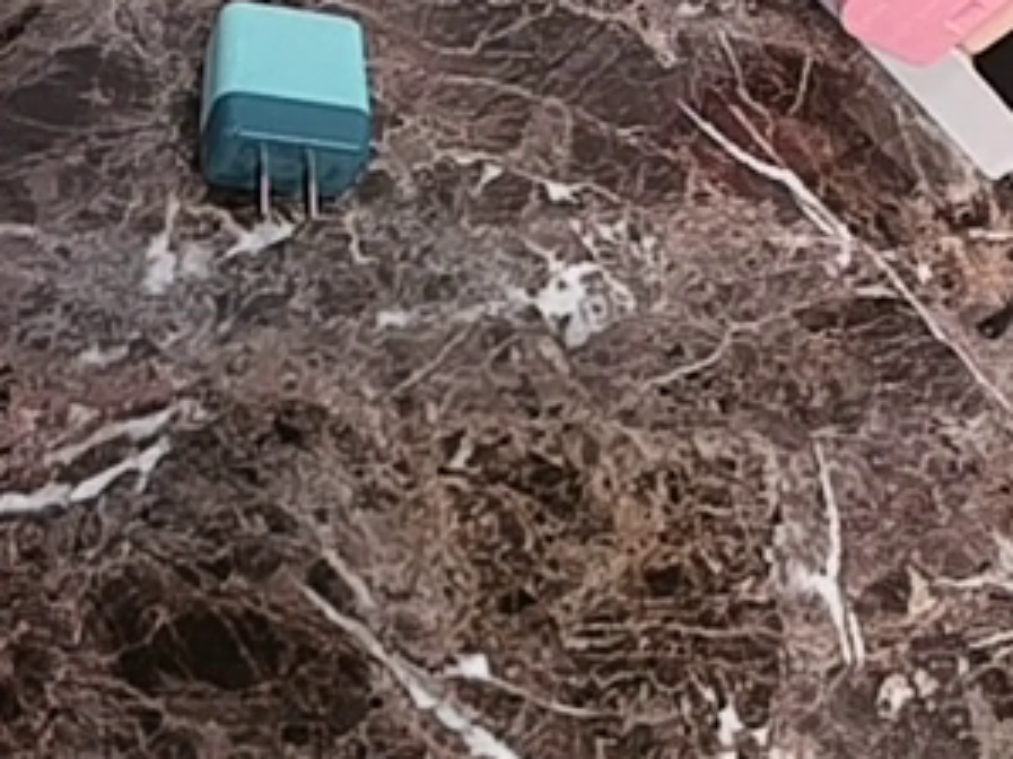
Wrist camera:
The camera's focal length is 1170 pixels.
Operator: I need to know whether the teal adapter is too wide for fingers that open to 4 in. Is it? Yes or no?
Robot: No.
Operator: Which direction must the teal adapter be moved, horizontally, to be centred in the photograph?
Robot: Right.
